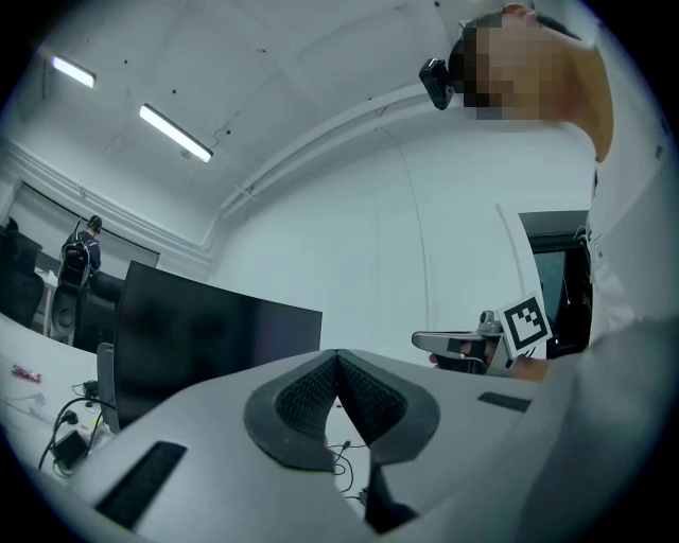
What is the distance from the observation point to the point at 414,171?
1082 millimetres

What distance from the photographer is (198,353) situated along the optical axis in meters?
0.257

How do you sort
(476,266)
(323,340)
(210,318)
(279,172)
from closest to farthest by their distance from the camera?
1. (210,318)
2. (476,266)
3. (323,340)
4. (279,172)

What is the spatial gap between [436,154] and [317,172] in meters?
1.382

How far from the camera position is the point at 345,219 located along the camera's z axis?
4.261ft

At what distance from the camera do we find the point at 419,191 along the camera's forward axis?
100.5 centimetres

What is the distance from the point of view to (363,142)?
62.05 inches

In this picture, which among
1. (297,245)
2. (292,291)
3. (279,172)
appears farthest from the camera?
(279,172)

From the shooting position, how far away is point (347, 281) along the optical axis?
3.588 feet

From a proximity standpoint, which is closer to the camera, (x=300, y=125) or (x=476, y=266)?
(x=476, y=266)

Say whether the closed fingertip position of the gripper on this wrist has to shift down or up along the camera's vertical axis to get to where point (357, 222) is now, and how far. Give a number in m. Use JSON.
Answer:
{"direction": "up", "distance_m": 0.442}

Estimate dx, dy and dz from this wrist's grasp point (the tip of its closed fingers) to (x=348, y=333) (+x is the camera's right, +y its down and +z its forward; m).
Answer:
(0.059, 0.335, 0.856)

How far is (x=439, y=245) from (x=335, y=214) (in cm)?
89.2

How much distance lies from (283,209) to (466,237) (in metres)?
1.959

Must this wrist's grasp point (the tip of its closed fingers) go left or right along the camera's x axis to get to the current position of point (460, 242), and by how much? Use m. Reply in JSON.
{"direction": "right", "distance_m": 0.683}

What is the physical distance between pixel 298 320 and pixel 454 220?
100.6 centimetres

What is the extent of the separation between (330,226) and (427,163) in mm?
960

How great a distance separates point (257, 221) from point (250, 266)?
84.1 cm

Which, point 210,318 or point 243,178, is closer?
point 210,318

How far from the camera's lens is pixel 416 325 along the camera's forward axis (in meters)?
0.772

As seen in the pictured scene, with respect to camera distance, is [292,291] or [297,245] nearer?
[292,291]

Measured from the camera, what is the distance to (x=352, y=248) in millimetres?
1159

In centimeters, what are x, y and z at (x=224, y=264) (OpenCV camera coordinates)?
(-201.0, -12.7, 250.4)

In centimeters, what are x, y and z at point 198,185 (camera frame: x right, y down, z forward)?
(-256.0, -160.4, 219.2)

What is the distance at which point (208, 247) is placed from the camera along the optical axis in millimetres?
2395

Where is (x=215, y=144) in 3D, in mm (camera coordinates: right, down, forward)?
(-1877, -1963, 1720)

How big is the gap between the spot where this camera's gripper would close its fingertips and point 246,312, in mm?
364
